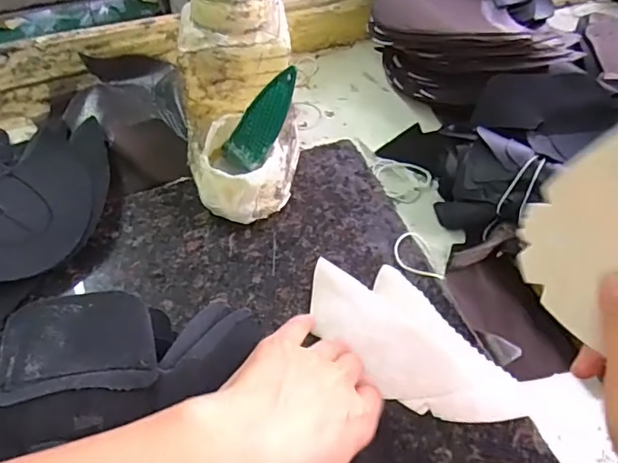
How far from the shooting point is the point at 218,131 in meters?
0.46

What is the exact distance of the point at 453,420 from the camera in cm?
38.2

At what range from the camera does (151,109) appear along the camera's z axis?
1.916 feet

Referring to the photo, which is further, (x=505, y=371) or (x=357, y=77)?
(x=357, y=77)

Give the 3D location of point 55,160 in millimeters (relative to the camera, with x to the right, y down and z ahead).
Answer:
(-251, -70, 504)

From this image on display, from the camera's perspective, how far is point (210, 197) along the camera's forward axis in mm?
458

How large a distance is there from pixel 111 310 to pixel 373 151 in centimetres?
35.2

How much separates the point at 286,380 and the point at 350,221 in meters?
0.24

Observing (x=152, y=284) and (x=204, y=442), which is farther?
(x=152, y=284)

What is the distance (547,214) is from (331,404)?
18.5 cm

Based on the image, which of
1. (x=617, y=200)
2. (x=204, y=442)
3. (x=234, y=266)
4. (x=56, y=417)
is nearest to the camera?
(x=204, y=442)

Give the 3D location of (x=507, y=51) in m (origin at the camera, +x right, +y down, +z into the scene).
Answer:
(0.202, -0.183, 0.544)

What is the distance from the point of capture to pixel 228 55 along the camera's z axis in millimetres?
446

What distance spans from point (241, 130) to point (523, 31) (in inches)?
12.13

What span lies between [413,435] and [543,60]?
1.348 feet

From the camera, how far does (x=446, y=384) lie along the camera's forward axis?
0.39 meters

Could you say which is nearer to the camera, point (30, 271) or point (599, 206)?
point (599, 206)

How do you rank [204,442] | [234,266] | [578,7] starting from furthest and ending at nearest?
[578,7] > [234,266] > [204,442]

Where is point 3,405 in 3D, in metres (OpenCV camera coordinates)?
(-0.168, 0.096, 0.278)

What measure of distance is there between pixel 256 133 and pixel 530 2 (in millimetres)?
355

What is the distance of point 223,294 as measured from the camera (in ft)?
1.42

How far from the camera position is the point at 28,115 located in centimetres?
57.7

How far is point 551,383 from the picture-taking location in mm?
421
